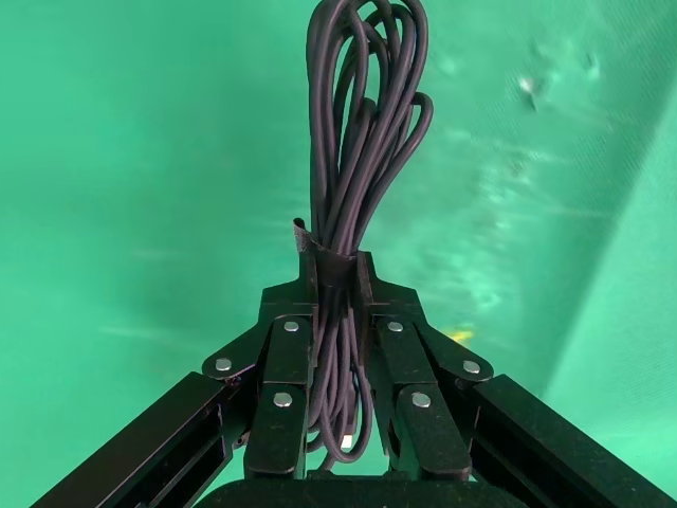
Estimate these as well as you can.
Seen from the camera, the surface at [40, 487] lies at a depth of 9.4 in.
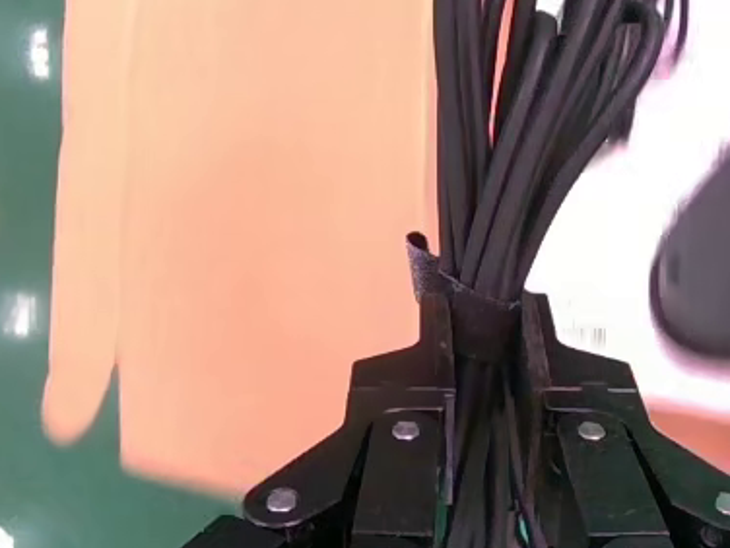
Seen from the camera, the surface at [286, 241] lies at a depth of 13.4 in.
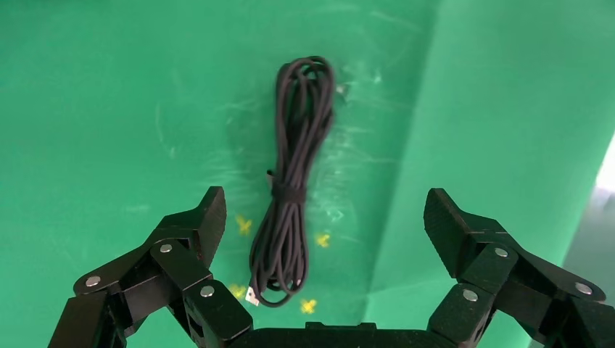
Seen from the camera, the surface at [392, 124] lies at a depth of 8.9 in.
